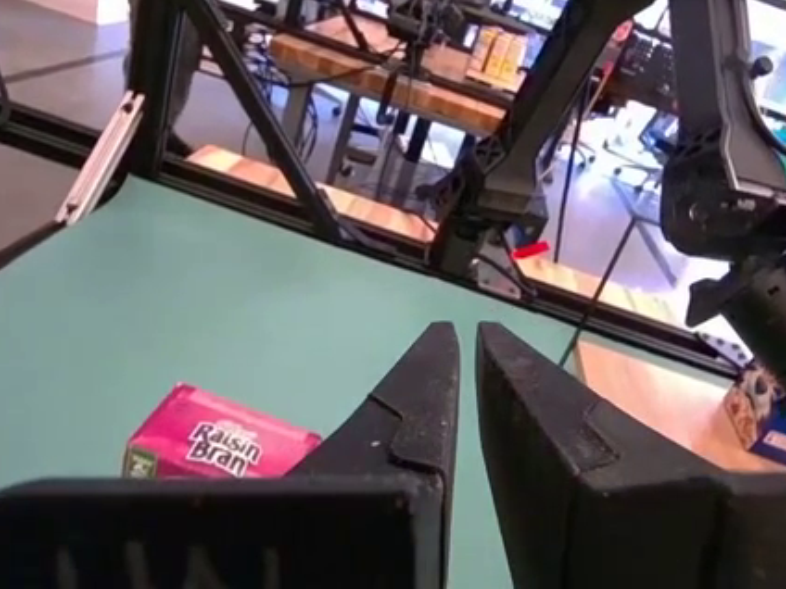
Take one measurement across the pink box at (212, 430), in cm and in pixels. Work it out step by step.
Real size ≈ 7.3 cm
Edges: (136, 430), (310, 430)
Size in the image = 310 − 136 = 174 px
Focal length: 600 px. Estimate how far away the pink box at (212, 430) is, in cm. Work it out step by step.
Depth = focal length × real size ÷ size in the image = 600 × 7.3 ÷ 174 = 25.2 cm
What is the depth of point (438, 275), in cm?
68.7
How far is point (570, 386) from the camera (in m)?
0.08
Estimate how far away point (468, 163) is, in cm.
63.4
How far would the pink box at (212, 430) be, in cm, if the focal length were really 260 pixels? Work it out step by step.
Depth = focal length × real size ÷ size in the image = 260 × 7.3 ÷ 174 = 10.9 cm
